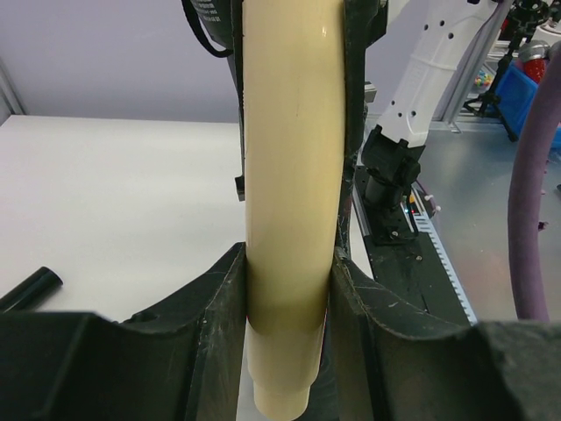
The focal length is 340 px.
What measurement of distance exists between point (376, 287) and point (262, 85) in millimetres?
71

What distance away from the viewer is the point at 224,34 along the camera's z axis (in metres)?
0.222

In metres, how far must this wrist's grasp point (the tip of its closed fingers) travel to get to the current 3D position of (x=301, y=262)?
0.028

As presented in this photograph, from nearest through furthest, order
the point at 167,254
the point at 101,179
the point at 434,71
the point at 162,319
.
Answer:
the point at 162,319 < the point at 434,71 < the point at 167,254 < the point at 101,179

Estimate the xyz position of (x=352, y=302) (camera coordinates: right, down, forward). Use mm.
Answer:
(18, 24, 89)

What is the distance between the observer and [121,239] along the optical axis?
0.526 m

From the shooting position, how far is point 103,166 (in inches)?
25.21

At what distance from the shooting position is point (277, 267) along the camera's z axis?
4.80 inches

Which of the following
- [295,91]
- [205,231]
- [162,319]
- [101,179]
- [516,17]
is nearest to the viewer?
[162,319]

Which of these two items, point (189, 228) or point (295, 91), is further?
point (189, 228)

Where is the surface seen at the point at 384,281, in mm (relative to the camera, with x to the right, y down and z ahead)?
(148, 105, 509)

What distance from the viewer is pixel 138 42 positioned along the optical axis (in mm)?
697

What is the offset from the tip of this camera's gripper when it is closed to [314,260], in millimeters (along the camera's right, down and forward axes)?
(10, -1, -26)

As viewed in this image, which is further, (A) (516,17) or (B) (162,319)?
(A) (516,17)

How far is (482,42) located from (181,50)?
25.41 inches

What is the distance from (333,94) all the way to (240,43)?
3.8 cm

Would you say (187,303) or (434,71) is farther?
(434,71)

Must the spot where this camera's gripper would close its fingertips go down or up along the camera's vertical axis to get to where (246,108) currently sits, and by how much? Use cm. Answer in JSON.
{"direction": "up", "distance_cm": 5.5}

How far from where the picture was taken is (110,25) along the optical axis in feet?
2.207

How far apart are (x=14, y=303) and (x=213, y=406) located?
0.454 metres

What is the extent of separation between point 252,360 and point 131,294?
0.382 metres

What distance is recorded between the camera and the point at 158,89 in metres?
0.768

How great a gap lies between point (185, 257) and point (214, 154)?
0.257 metres

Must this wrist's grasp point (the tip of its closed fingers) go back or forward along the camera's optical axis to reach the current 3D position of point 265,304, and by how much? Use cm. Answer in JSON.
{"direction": "back", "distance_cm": 2.2}

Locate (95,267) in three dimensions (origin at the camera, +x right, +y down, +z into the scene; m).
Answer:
(-0.271, 0.082, 0.487)

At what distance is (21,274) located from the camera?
47.0 cm

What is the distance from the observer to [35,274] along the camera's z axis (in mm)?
435
